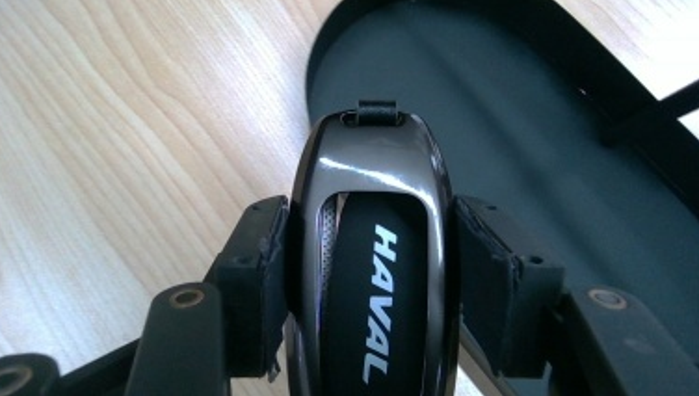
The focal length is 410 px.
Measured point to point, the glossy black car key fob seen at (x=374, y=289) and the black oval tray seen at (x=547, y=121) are 7.8in apart.
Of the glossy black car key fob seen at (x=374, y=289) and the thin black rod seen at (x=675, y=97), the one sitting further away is the thin black rod.
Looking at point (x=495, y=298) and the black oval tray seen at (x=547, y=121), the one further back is the black oval tray seen at (x=547, y=121).
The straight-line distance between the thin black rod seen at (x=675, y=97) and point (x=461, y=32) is 4.5in.
